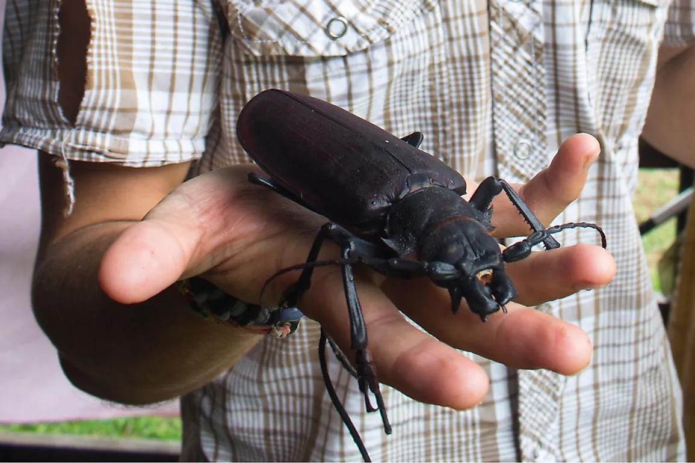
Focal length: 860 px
[request] Would you say the woven bracelet lies more than 6 inches from where the camera is?
a) Yes b) No
[reply] a
[request] Depth of point column 274, row 187 from the viewer?
a) 13.8 inches b) 8.1 inches
[reply] a
[request] How long would a straight line from the woven bracelet at column 238, row 309 to point column 455, row 146 be?
a) 6.0 inches b) 10.0 inches c) 16.5 inches d) 3.6 inches
[reply] a
[request] How far is point column 455, row 146 from where the picture was taken?
a) 8.8 inches b) 17.1 inches c) 4.6 inches
[reply] b
[request] Between point column 274, row 187 and point column 52, row 138, how far is it?
a) 4.7 inches b) 10.0 inches
[reply] a
[request] Estimate the camera's range to point column 52, row 138.
a) 7.9 inches b) 22.0 inches c) 11.1 inches d) 15.7 inches
[reply] d
[request] How far off is point column 220, row 109 from whoever took this picture?
a) 10.1 inches b) 17.0 inches
[reply] b
